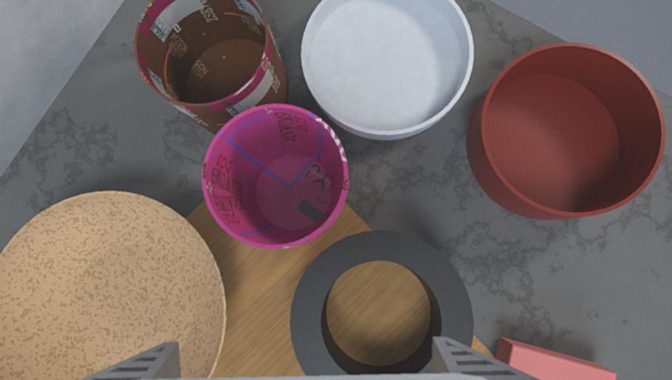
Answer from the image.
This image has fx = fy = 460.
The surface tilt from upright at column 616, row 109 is 2°.
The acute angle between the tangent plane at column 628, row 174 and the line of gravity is 1°.
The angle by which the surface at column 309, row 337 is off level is 0°.
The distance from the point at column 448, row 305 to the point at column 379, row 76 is 18 centimeters.
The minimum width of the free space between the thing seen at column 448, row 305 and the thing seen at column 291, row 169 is 1 centimeter.
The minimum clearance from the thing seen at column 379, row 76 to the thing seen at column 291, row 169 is 2 centimeters.
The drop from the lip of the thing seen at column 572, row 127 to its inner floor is 5 centimeters.
